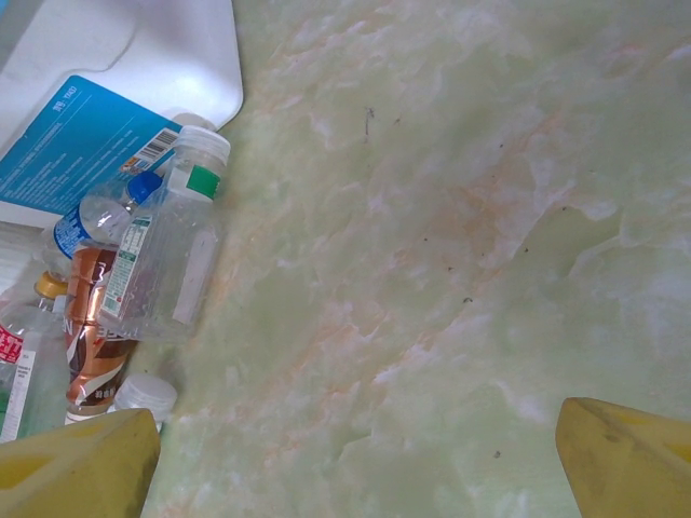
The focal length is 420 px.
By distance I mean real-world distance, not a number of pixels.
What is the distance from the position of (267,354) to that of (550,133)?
0.213 metres

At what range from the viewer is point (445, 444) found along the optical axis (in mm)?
203

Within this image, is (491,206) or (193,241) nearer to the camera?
(491,206)

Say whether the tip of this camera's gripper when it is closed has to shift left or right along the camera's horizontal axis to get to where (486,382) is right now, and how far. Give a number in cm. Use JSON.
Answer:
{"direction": "right", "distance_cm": 6.3}

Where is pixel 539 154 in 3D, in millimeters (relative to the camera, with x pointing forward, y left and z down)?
(207, -94, -52)

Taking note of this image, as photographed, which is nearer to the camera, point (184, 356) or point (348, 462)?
point (348, 462)

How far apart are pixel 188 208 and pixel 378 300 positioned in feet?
0.538

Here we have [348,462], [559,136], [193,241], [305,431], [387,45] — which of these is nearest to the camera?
[559,136]

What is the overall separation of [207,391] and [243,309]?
0.067 m

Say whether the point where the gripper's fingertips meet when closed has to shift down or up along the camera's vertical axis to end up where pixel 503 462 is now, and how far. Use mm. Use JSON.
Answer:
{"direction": "down", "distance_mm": 54}

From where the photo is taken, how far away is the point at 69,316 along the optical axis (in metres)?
0.338

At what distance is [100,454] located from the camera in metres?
0.075

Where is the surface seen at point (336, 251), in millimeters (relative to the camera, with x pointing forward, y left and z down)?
(268, 8, -5)

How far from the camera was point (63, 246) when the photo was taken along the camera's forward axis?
38.9 centimetres

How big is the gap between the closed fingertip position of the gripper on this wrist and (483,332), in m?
0.128

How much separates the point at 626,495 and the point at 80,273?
37.5 centimetres

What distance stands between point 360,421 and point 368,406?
0.010 metres

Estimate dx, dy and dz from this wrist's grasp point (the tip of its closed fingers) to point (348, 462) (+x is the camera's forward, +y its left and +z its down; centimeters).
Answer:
(13.8, 0.2, 7.5)

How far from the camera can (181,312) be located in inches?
12.45

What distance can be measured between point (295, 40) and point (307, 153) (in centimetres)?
11.0

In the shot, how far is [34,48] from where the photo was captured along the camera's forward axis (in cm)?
25.4

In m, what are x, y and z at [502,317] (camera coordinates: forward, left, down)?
(0.200, -0.074, 0.028)

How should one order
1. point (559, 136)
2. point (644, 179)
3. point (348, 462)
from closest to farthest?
1. point (644, 179)
2. point (559, 136)
3. point (348, 462)

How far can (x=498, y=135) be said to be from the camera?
0.222 meters

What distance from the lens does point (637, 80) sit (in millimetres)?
189

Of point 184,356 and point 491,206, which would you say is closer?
point 491,206

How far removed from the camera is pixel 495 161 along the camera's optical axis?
0.220m
